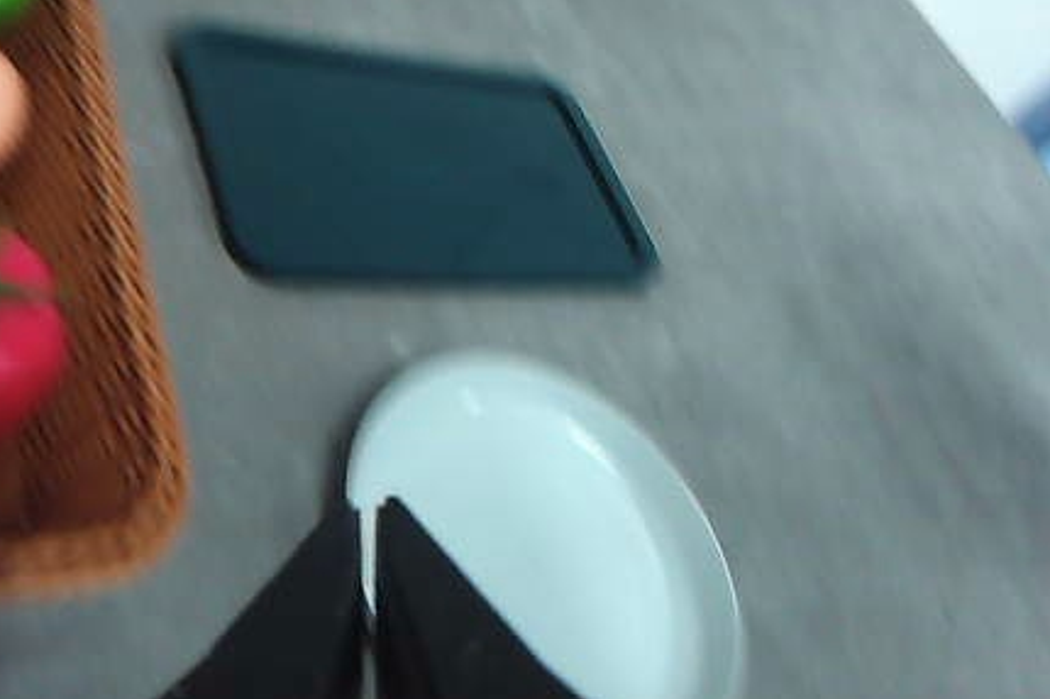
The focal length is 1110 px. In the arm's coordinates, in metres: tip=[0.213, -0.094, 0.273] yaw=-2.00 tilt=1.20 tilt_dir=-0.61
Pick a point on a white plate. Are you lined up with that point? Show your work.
White plate: at (572, 543)
Spot straight below the gripper: below the picture
Offset right in the picture: about 0.209 m
Offset up in the picture: about 0.196 m
Picture right, in the arm's axes = (cos(yaw), sin(yaw)) = (cos(-2.00), sin(-2.00)) = (-0.416, -0.909)
Picture up, in the arm's axes = (-sin(yaw), cos(yaw)) = (0.909, -0.416)
Move = offset right * picture right + offset up * picture up = 0.209 * (-0.416, -0.909) + 0.196 * (0.909, -0.416) = (0.091, -0.272) m
Target = tip + move = (0.213, -0.094) + (0.091, -0.272) = (0.304, -0.366) m
Distance to move = sqrt(0.091^2 + (-0.272)^2) = 0.287 m
Lined up (within 0.02 m)? 0.287 >= 0.02, so no
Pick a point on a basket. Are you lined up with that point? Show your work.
Basket: at (120, 292)
Spot straight below the gripper: below the picture
Offset right in the picture: about -0.012 m
Offset up in the picture: about 0.194 m
Picture right, in the arm's axes = (cos(yaw), sin(yaw)) = (cos(-2.00), sin(-2.00)) = (-0.416, -0.909)
Picture up, in the arm's axes = (-sin(yaw), cos(yaw)) = (0.909, -0.416)
Move = offset right * picture right + offset up * picture up = -0.012 * (-0.416, -0.909) + 0.194 * (0.909, -0.416) = (0.181, -0.070) m
Target = tip + move = (0.213, -0.094) + (0.181, -0.070) = (0.394, -0.164) m
Distance to move = sqrt(0.181^2 + (-0.070)^2) = 0.194 m
Lined up (within 0.02 m)? 0.194 >= 0.02, so no
